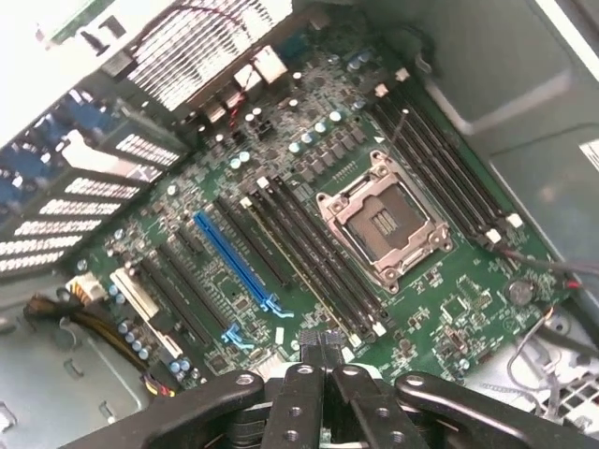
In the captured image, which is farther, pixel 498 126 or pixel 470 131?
pixel 470 131

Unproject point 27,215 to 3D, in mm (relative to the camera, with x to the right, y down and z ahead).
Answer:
(-158, -8, 212)

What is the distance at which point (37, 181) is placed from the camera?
20.1cm

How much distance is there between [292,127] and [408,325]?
0.193m

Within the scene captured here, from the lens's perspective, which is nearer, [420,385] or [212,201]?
[420,385]

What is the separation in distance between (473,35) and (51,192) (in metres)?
0.265

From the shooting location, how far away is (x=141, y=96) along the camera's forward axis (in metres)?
0.228

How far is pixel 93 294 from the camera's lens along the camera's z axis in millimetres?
296

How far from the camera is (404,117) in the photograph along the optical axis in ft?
0.996

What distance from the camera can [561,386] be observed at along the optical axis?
1.033 ft

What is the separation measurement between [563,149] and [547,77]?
49mm

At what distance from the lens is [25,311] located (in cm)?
24.8

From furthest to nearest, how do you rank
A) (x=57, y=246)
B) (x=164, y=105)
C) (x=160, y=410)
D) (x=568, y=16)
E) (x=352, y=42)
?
1. (x=352, y=42)
2. (x=57, y=246)
3. (x=164, y=105)
4. (x=568, y=16)
5. (x=160, y=410)

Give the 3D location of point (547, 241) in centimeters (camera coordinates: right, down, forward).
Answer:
(20.5, 1.0, 30.0)

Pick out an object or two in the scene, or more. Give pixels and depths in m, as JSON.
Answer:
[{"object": "motherboard", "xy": [234, 187], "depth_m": 0.310}, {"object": "empty processor socket", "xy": [384, 220], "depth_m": 0.307}]

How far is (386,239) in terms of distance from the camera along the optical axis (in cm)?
30.5

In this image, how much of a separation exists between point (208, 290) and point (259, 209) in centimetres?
8.3

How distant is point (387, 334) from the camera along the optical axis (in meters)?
0.311
